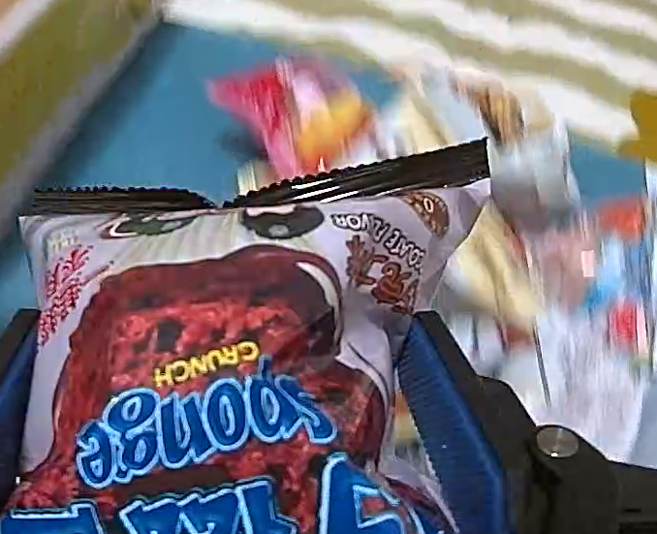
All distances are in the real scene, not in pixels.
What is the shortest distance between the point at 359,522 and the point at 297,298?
0.040 metres

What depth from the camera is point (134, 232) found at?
112 mm

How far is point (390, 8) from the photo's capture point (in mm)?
757

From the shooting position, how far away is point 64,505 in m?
0.073

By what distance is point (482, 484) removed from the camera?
8.2cm

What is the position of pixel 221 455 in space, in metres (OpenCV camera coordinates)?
(-0.014, 0.026, 0.079)

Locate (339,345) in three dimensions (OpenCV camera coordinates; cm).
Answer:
(0.2, 1.3, 10.0)

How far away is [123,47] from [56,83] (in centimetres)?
8.3

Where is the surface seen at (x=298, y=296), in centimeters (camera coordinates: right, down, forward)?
(-0.5, 0.5, 10.2)

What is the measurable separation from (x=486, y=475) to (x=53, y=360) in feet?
0.230

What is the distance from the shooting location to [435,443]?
0.329ft

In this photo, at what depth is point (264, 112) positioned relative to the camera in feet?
1.084

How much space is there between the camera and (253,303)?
98 millimetres

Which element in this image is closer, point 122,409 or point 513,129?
point 122,409

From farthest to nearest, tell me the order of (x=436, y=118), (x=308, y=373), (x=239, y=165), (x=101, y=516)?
(x=239, y=165) → (x=436, y=118) → (x=308, y=373) → (x=101, y=516)

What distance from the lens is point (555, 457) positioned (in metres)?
0.083

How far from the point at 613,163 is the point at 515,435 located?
0.388m

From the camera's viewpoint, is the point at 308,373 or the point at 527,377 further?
the point at 527,377

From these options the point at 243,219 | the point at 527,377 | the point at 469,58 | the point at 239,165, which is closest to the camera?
the point at 243,219

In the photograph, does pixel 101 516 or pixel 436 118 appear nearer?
pixel 101 516

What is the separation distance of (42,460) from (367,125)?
27.5 centimetres

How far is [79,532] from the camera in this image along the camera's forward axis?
0.070 metres

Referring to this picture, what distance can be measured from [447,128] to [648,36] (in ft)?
2.272
